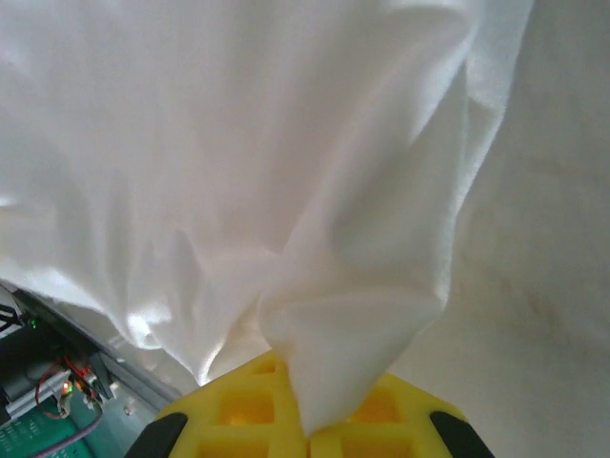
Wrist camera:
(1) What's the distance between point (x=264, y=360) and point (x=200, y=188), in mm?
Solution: 63 mm
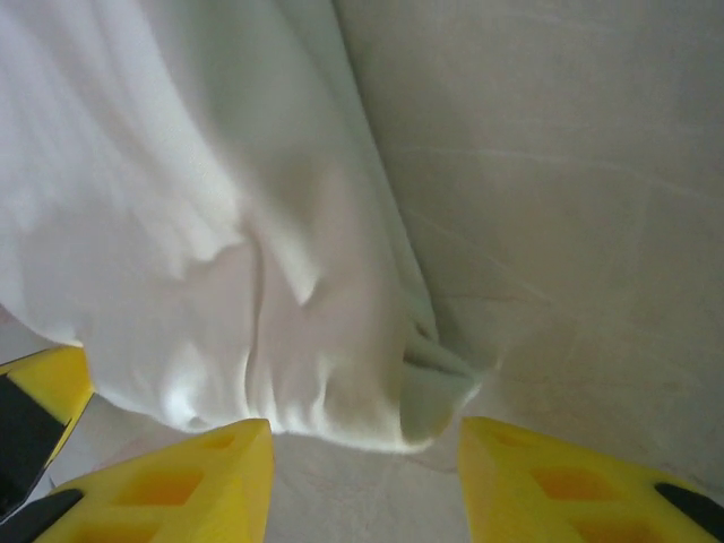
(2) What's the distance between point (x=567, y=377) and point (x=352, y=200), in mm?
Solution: 55 mm
